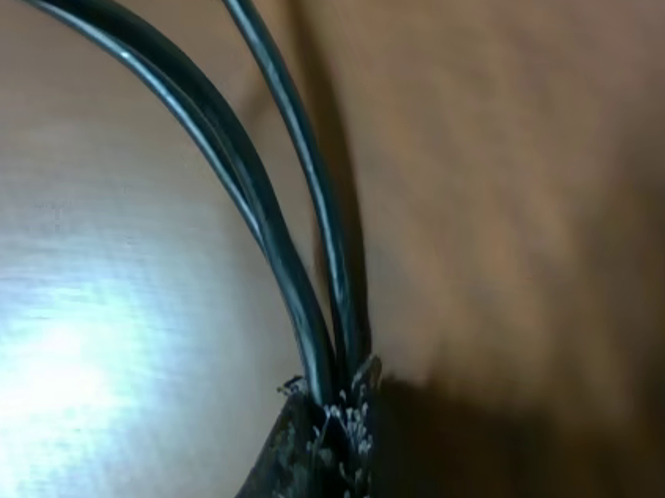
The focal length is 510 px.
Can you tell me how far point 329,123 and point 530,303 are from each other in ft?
0.18

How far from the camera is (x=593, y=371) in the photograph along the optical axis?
9.9 centimetres

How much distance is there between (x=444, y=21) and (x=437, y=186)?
0.04 meters

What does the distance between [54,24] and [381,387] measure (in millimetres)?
104

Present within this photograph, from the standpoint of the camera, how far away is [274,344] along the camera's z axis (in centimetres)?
10.2

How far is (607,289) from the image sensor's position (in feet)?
0.33

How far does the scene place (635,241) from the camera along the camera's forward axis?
3.95 inches

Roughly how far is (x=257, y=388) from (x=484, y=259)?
0.05 metres

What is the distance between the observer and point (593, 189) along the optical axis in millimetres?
101

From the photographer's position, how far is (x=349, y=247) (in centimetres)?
10.3

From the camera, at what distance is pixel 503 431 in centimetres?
9.9

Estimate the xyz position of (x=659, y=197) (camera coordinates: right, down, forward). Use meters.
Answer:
(0.065, -0.010, 0.101)

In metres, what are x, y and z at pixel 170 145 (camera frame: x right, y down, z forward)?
(-0.034, -0.022, 0.106)

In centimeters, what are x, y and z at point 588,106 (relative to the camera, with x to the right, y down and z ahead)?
(5.2, -2.9, 10.3)

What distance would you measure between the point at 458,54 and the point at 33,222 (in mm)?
95

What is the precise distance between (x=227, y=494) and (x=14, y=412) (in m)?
0.05

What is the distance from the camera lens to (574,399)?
0.323 ft

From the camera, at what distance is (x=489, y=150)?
10.3cm
